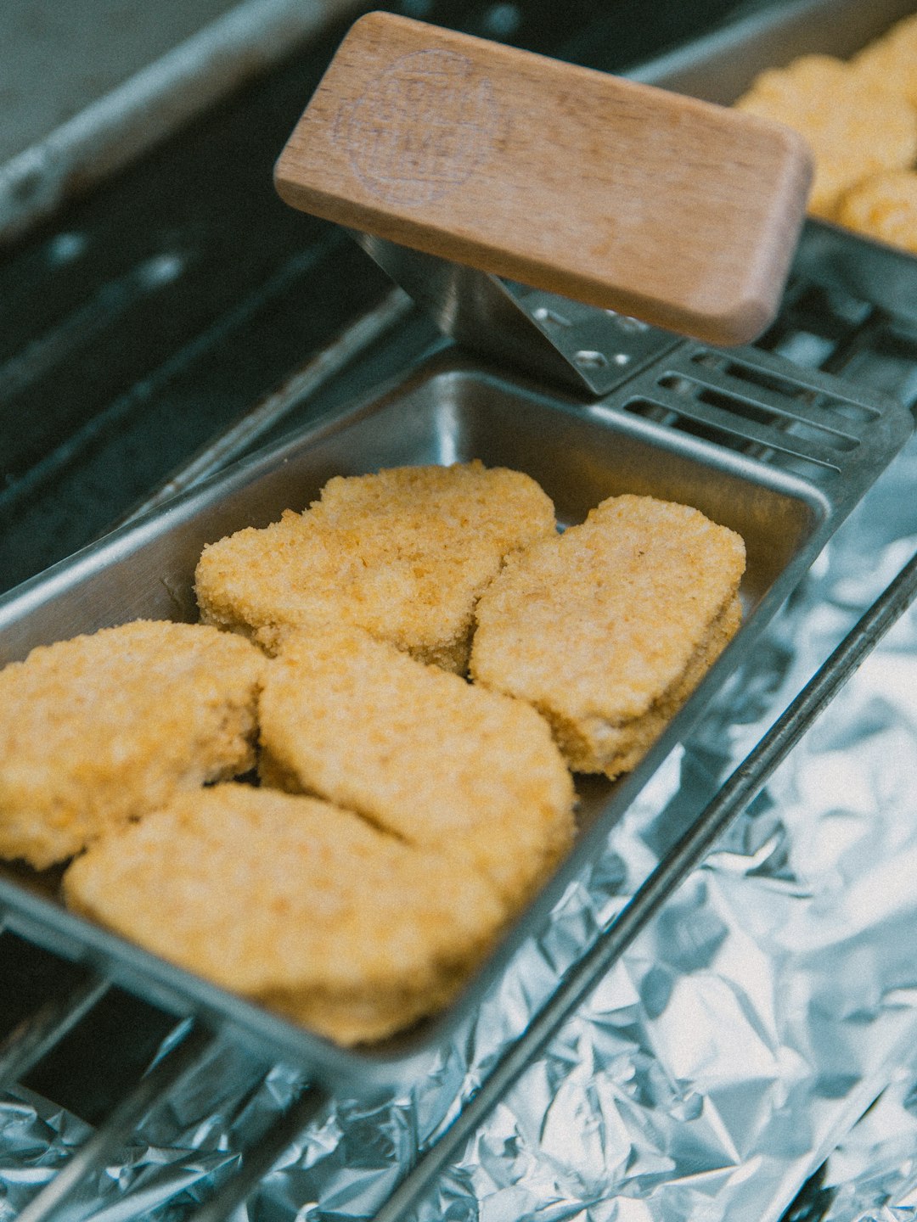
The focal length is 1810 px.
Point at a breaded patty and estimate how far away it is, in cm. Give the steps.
Location: (291, 908)
Edges: (82, 857), (482, 952)
Size in pixels = √((482 − 82)² + (952 − 857)²) = 411 px
Physical size ≈ 6.3 cm
Depth = focal length × physical size ÷ size in pixels = 1810 × 6.3 ÷ 411 = 27.7 cm
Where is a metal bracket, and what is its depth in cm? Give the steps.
Location: (524, 321)
Edges: (350, 232), (644, 367)
Size in pixels = √((644 − 350)² + (367 − 232)²) = 324 px
Physical size ≈ 6.6 cm
Depth = focal length × physical size ÷ size in pixels = 1810 × 6.6 ÷ 324 = 36.9 cm
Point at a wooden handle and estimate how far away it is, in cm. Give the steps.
Location: (554, 177)
Edges: (308, 108), (792, 243)
Size in pixels = √((792 − 308)² + (243 − 108)²) = 502 px
Physical size ≈ 8.7 cm
Depth = focal length × physical size ÷ size in pixels = 1810 × 8.7 ÷ 502 = 31.4 cm
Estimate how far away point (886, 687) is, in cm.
38.5
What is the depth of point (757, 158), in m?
0.301
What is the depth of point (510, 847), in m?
0.288
